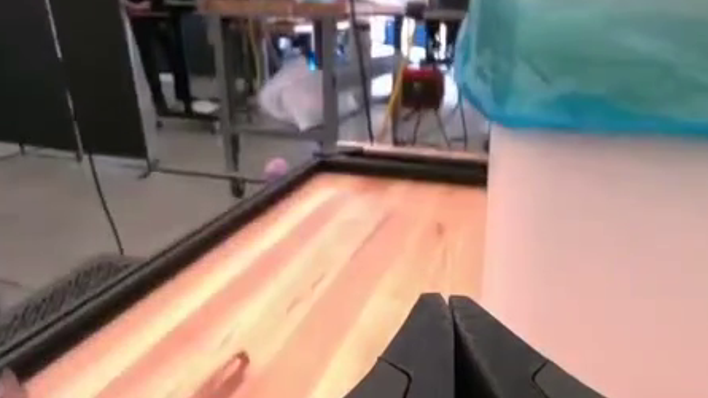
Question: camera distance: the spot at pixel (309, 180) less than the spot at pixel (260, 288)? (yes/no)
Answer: No.

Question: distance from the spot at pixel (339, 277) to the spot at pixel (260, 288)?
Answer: Approximately 72 mm.

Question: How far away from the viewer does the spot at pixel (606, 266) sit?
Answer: 249 mm or so.

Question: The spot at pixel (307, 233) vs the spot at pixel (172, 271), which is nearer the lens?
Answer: Should be the spot at pixel (172, 271).

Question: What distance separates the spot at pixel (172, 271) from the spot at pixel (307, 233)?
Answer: It comes to 149 mm.

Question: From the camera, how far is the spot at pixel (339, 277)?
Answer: Looks like 479 mm.

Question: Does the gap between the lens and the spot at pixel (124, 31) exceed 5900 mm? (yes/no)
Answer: No.

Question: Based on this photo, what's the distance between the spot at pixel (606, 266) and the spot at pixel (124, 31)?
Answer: About 3548 mm apart.

